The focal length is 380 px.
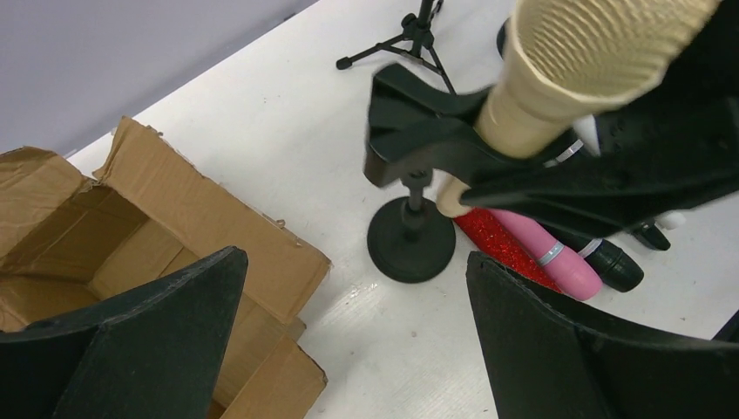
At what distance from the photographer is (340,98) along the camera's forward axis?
53.3 cm

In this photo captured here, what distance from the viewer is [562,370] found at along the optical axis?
2.95 inches

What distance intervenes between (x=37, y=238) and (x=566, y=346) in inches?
17.39

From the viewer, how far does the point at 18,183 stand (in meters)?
0.320

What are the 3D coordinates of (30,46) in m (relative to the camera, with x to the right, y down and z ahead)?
(-0.342, -0.170, 0.379)

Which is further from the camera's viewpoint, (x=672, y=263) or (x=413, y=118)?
(x=672, y=263)

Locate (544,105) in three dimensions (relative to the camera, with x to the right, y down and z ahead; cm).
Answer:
(6.0, -3.7, 12.8)

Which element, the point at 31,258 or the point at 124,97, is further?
the point at 124,97

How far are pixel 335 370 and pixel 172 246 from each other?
0.252 meters

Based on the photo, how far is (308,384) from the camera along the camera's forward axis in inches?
11.06

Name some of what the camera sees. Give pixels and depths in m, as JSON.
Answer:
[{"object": "round-based stand", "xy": [410, 249], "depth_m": 0.459}, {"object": "cardboard box", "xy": [130, 244], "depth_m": 0.465}]

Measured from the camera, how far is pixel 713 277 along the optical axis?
0.479m

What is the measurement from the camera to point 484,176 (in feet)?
0.627

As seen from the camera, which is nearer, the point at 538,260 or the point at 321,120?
the point at 538,260

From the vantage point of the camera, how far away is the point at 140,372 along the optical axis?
0.082m

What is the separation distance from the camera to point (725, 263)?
48.4cm

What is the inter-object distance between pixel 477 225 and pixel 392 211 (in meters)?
0.104

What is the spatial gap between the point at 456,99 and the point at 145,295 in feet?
0.515
